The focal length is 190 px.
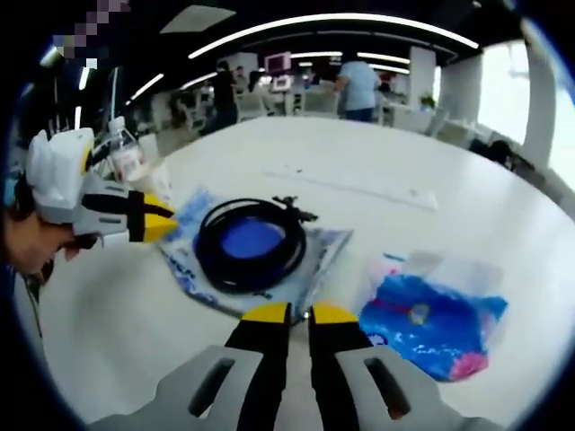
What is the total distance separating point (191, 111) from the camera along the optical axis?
3112 millimetres

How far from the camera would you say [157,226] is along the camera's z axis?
0.16 metres

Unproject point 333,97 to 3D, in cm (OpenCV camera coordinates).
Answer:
(44.6, -144.9, 191.2)

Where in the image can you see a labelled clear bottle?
(126, 153)

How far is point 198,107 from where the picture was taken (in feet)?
9.92

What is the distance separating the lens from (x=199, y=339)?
0.12 meters

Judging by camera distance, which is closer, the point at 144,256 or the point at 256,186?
the point at 144,256

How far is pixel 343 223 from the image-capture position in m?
0.22

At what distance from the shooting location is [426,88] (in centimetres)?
323.4

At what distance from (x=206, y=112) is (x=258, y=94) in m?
1.44

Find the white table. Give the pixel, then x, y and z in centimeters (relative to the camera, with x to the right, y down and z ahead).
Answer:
[377, 148], at (20.7, -17.8, 43.0)

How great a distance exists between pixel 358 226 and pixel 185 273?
19.3cm

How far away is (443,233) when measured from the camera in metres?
0.19

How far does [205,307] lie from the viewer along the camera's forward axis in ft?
0.46

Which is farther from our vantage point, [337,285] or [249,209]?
[249,209]

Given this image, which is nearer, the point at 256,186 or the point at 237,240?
the point at 237,240

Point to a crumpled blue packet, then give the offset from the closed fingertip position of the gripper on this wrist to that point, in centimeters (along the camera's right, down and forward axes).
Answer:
[431, 319], offset (9.2, 2.2, -2.5)

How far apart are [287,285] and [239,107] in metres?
3.07

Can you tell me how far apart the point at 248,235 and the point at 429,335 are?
0.19m

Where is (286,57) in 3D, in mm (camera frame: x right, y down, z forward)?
(-171, -2676, 2325)

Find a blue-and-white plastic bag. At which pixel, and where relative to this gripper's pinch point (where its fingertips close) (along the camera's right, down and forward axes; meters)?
[319,256], offset (0.010, -0.021, 0.042)

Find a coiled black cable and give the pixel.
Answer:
(250,242)
